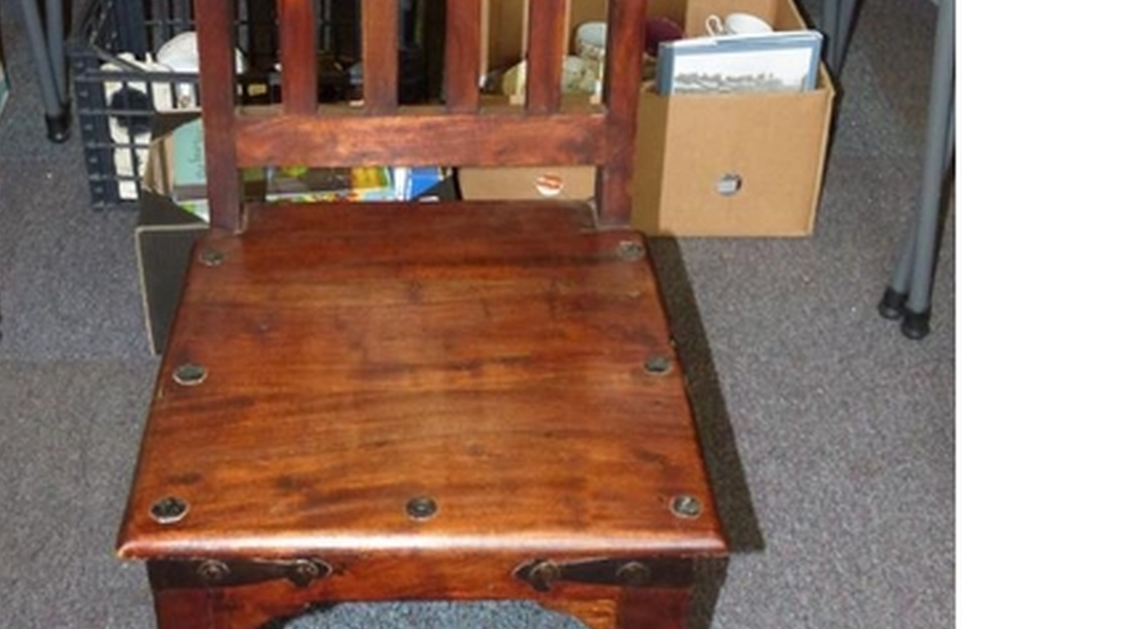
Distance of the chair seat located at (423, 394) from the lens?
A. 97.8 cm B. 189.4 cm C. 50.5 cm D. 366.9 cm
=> B. 189.4 cm
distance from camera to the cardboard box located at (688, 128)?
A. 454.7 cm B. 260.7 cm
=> B. 260.7 cm
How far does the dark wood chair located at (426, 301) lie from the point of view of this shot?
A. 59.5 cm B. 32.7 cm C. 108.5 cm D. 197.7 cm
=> D. 197.7 cm
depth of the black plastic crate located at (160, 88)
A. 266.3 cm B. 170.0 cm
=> A. 266.3 cm
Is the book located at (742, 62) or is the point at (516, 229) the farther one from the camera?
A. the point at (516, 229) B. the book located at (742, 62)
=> B. the book located at (742, 62)
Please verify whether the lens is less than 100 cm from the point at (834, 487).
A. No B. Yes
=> A. No
